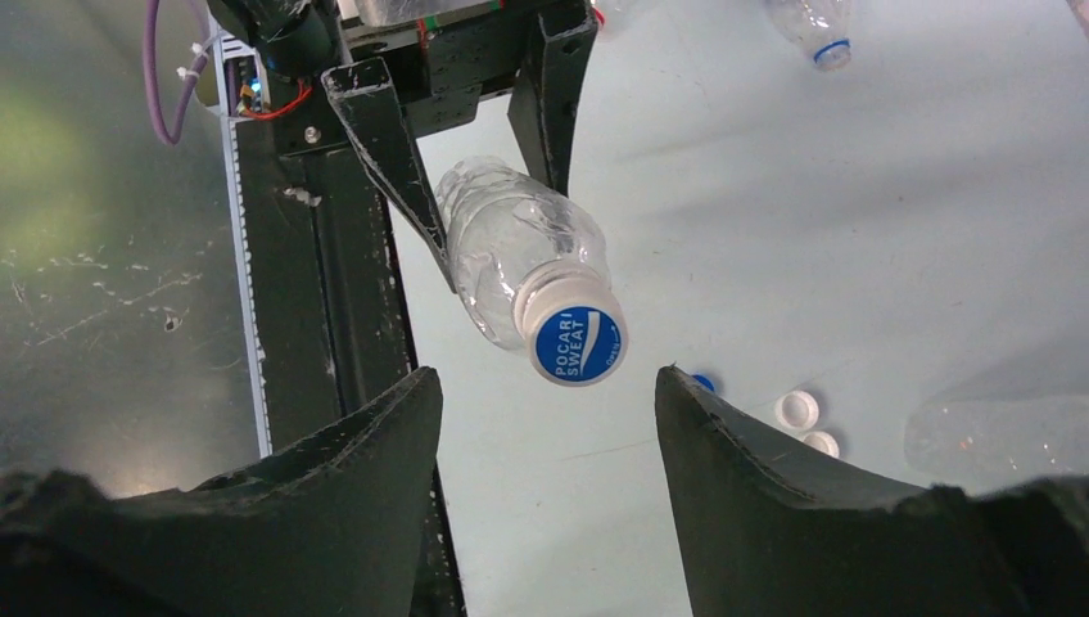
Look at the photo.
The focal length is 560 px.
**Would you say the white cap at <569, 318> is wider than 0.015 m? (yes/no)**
Yes.

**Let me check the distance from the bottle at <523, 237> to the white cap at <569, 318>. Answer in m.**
0.056 m.

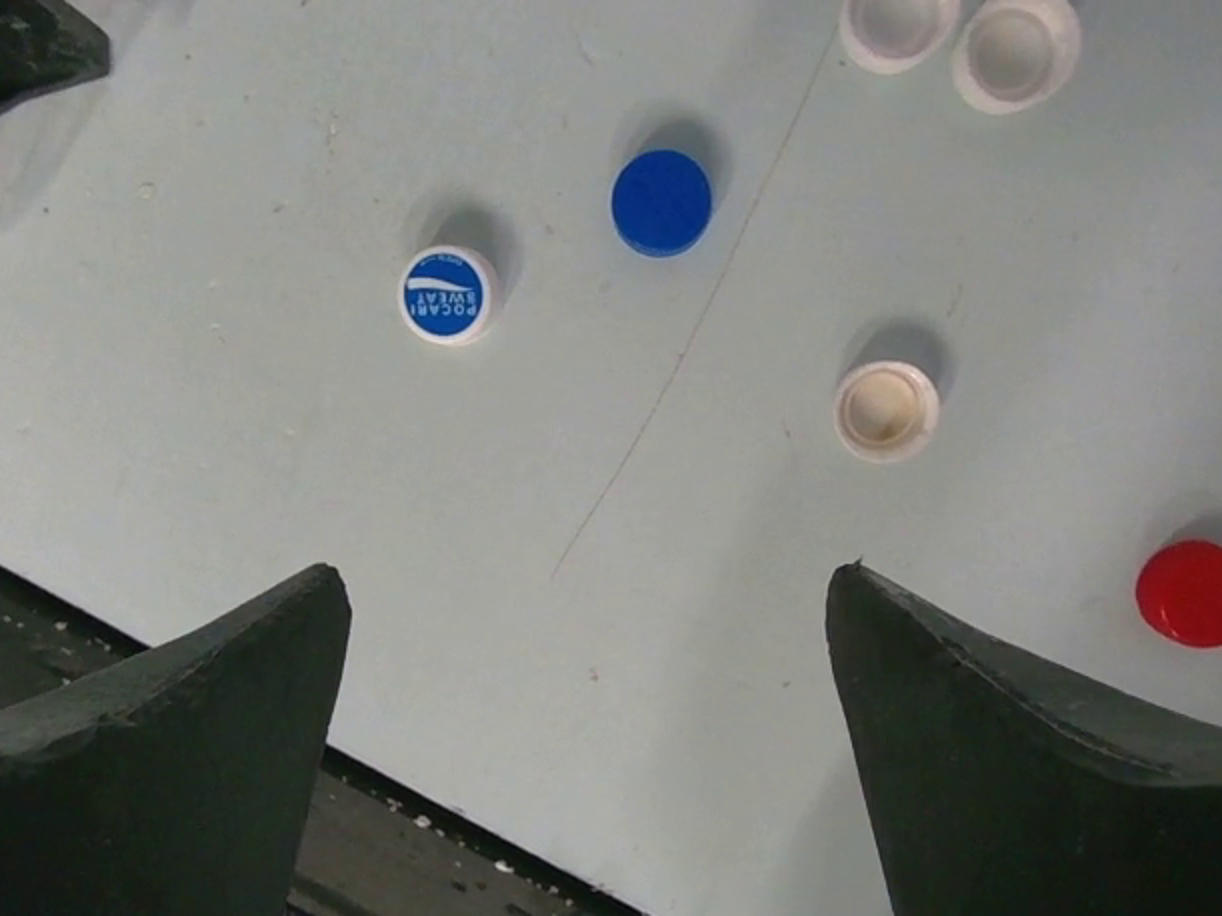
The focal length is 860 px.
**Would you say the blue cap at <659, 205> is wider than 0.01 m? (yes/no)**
Yes.

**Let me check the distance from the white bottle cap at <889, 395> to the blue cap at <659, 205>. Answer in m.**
0.091 m.

